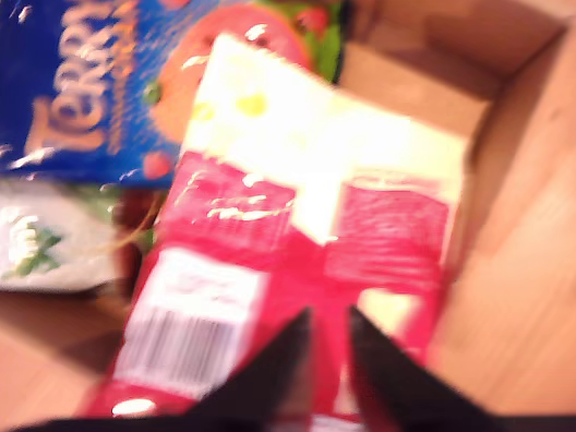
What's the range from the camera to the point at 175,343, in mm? Depth: 167 millimeters.
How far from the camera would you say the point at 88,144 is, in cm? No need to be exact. Depth: 19 centimeters.
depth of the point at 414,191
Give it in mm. 211 millimeters or so.
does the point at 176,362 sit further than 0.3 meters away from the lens No.
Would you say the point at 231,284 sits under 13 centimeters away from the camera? No.
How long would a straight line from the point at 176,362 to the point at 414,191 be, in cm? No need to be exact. My estimate is 12 centimeters.
